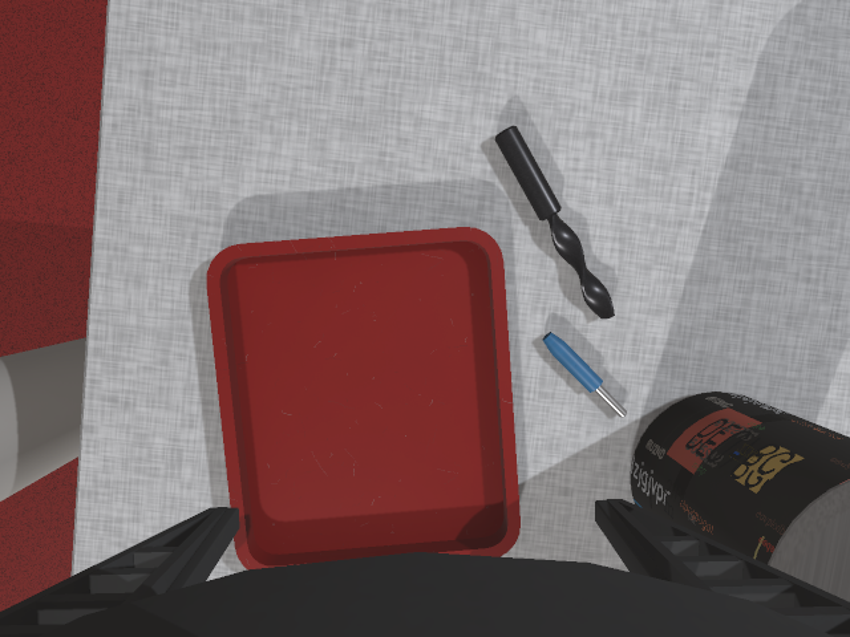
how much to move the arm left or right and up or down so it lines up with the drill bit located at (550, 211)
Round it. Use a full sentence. In the plane at right angles to the fingers, the tool must move to align with the drill bit located at (550, 211) by 6 centimetres right and 7 centimetres up.
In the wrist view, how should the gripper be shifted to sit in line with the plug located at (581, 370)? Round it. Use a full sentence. The horizontal and vertical correction to target the plug located at (581, 370) is 7 centimetres right and 1 centimetre up.
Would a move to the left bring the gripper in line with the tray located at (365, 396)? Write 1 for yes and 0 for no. 1
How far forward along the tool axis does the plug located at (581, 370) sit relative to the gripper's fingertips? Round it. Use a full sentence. The approach-axis offset between the TCP and the plug located at (581, 370) is 13 centimetres.
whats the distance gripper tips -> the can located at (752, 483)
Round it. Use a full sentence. The distance from the fingertips to the can located at (752, 483) is 12 centimetres.
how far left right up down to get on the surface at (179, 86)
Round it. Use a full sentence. Pointing the fingers straight at the surface at (179, 86) calls for a shift of 10 centimetres left and 12 centimetres up.
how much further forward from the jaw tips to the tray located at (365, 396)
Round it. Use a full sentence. The gripper's remaining advance to be level with the tray located at (365, 396) is 13 centimetres.
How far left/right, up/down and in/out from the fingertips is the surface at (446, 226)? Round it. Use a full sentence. The arm brings its fingertips to the surface at (446, 226) by translating the gripper 1 centimetre right, 7 centimetres up and 14 centimetres forward.
